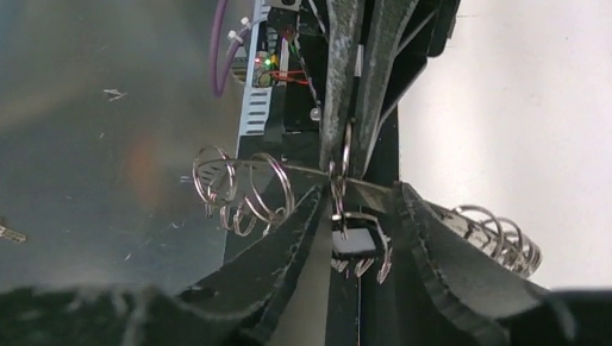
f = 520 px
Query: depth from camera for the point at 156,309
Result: The distance from the camera to the point at 156,309 is 4.1 centimeters.
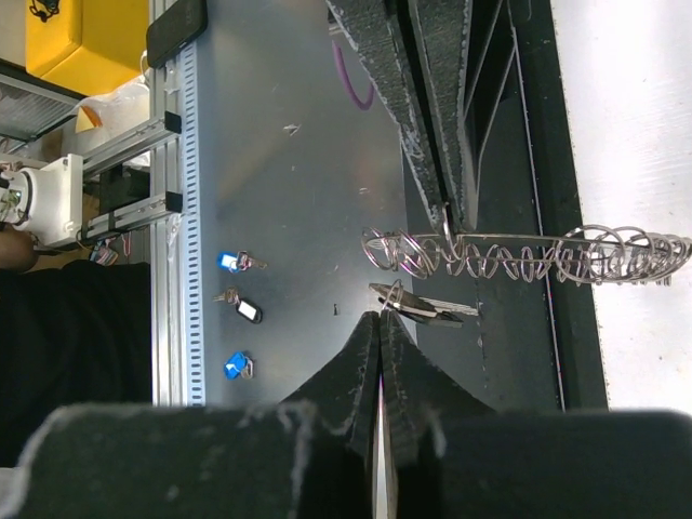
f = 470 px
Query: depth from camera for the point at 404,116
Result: The distance from the camera to the point at 404,116 is 14.5 centimeters.
